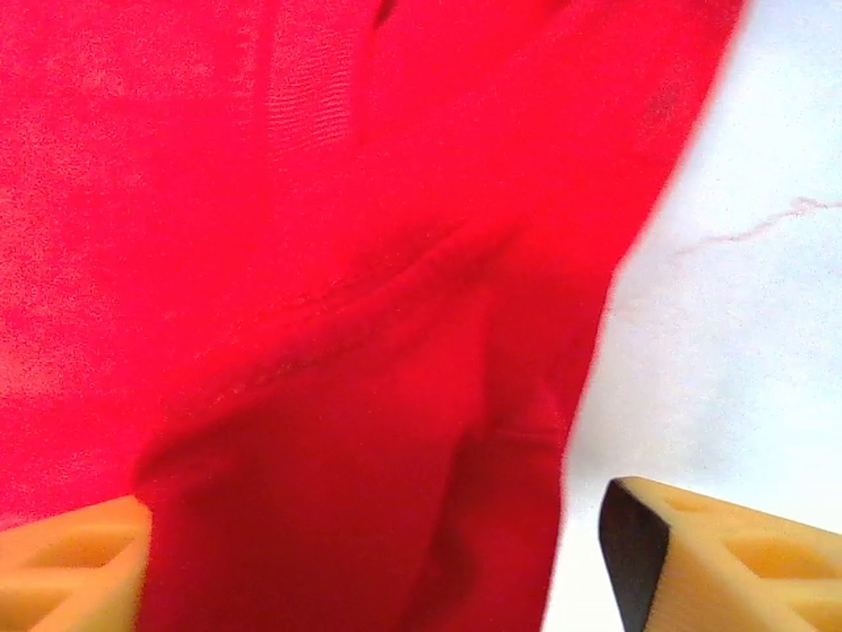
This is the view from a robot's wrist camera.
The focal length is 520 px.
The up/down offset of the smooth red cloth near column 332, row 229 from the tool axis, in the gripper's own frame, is 0.041 meters up.
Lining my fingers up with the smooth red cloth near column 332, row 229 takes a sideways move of 0.019 meters to the left.
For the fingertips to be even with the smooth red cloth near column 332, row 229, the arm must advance 0.030 meters.
